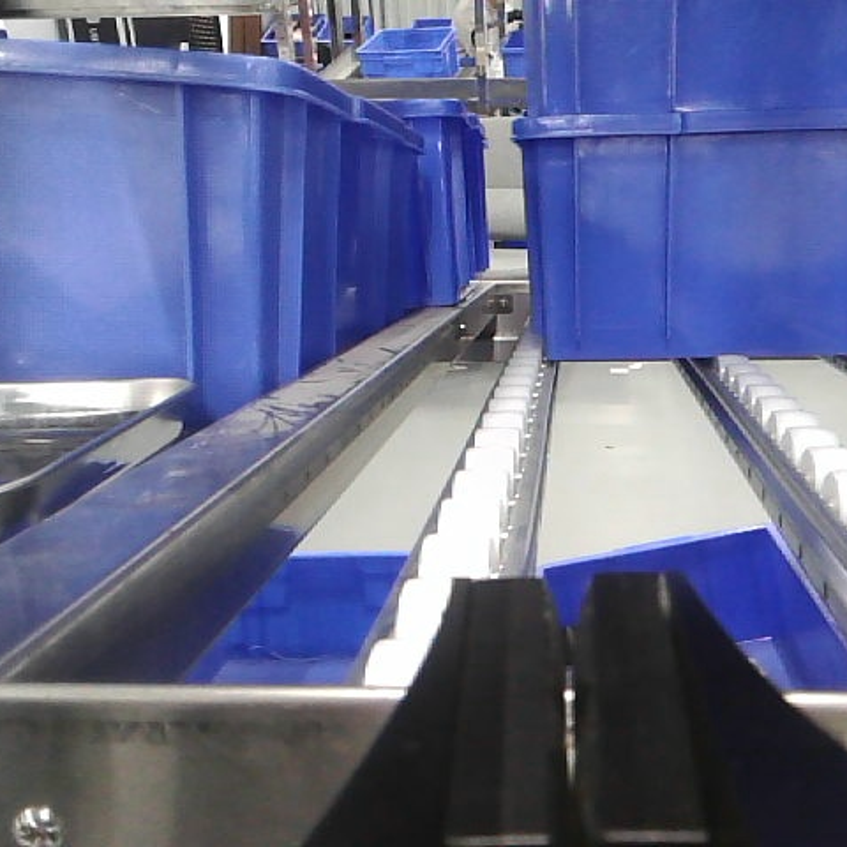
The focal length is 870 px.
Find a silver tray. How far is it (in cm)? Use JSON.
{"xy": [74, 413], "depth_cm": 39.4}
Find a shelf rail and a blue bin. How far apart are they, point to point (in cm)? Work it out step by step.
Shelf rail: at (200, 759), depth ≈ 15.8 cm
Blue bin: at (763, 214), depth ≈ 62.5 cm
Difference in the image plane ≈ 28.9 cm
Depth difference = 62.5 - 15.8 = 46.7 cm
Total distance = sqrt(difference in the image plane^2 + depth difference^2) = sqrt(28.9^2 + 46.7^2) = 54.9 cm
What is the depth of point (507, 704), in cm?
8.6
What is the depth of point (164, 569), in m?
0.24
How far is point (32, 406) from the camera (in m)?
0.40
